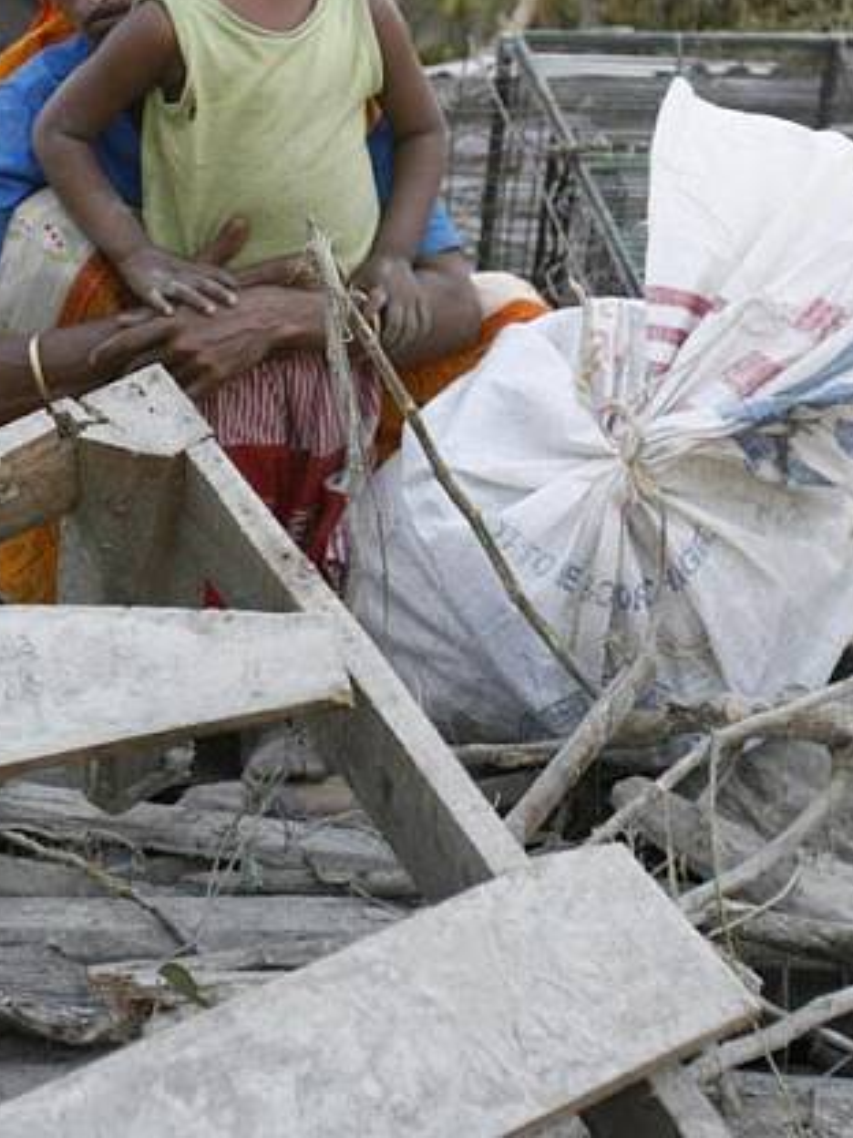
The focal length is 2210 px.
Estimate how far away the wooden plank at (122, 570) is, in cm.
211.7
